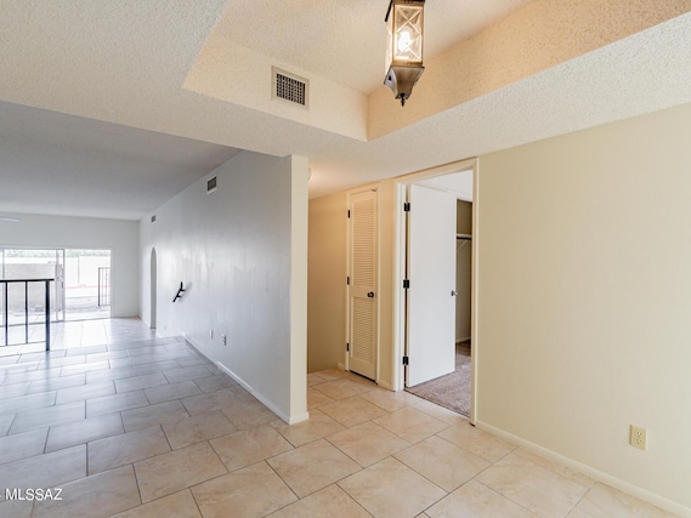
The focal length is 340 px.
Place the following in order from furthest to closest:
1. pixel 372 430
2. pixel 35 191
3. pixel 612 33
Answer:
pixel 35 191, pixel 372 430, pixel 612 33

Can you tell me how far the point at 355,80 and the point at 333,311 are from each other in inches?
113

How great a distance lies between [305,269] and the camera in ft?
9.39

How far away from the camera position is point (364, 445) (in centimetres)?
244

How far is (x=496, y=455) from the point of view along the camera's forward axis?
2.33m

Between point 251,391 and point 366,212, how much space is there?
225cm

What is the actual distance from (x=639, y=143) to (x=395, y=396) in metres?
2.75

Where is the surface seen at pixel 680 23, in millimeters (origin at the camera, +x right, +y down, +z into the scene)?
(1161, -817, 1172)

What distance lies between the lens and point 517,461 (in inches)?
89.0

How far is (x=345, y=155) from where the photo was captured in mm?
2754

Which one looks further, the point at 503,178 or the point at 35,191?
the point at 35,191

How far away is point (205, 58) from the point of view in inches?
67.2

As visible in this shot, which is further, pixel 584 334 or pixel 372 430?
pixel 372 430

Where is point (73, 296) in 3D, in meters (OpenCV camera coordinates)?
(-6.96, 0.96, 8.62)

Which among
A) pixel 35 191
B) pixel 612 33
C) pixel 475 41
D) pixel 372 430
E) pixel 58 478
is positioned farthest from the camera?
pixel 35 191

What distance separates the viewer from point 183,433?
8.51 ft

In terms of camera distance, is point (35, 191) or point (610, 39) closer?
point (610, 39)

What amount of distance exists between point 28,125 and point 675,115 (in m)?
4.51

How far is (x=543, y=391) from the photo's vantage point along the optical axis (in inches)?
92.0

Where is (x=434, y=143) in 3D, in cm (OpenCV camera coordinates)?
(64, -83, 243)

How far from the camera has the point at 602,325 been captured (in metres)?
2.08

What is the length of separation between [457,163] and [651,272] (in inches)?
60.9

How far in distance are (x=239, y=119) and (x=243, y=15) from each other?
559 millimetres
